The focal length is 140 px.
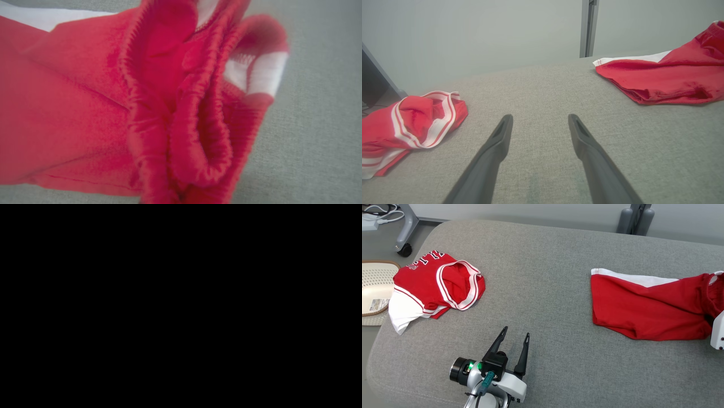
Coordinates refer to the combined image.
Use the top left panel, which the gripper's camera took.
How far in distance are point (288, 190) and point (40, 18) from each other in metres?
0.29

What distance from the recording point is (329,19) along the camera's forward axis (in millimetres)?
170

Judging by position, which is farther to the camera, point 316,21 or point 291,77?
point 316,21

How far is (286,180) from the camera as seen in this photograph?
0.349 ft

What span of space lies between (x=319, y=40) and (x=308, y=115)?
0.329ft

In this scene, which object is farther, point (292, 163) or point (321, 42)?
point (321, 42)

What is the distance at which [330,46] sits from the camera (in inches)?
6.04

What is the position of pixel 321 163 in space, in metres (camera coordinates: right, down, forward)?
(0.120, 0.052, 0.112)

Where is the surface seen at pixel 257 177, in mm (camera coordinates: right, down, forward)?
(61, 60, 106)

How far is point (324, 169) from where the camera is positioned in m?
0.11

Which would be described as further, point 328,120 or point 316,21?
point 316,21

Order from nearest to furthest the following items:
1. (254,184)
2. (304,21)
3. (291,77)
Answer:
(254,184) < (291,77) < (304,21)

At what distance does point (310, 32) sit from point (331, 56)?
1.47 inches

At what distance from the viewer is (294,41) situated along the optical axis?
0.497 ft

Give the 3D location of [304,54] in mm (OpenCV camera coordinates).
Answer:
(136, -52, 146)

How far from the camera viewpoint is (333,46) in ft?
0.50

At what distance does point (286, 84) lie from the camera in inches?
5.20

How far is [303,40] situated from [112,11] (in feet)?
0.71

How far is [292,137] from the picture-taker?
0.12m

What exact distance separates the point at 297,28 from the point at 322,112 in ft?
0.34

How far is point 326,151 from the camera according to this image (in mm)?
114

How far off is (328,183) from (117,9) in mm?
260

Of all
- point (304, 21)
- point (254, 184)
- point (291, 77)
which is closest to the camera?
point (254, 184)
